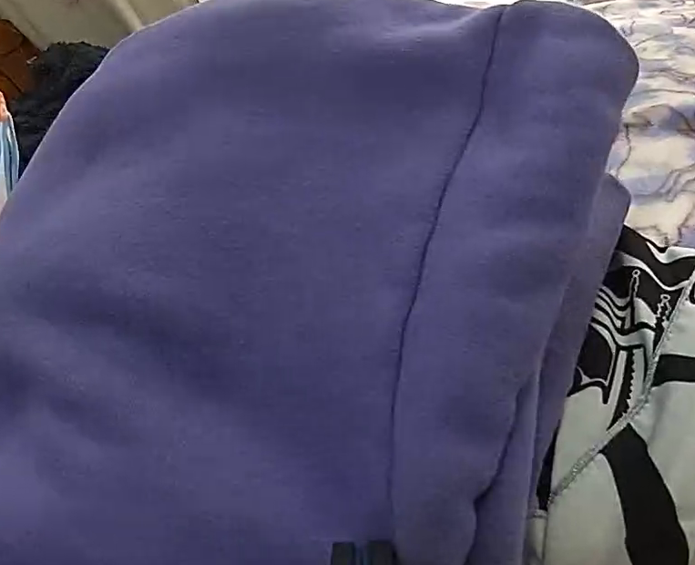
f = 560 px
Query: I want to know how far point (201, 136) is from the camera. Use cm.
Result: 17.2 centimetres
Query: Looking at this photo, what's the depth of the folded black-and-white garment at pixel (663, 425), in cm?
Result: 12.8 centimetres
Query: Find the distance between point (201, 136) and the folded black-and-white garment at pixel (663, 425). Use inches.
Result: 6.3 inches
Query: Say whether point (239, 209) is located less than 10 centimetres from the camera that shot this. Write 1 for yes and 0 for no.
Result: 0
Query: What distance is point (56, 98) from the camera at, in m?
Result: 0.743 metres
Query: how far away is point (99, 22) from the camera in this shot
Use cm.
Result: 91.3 centimetres
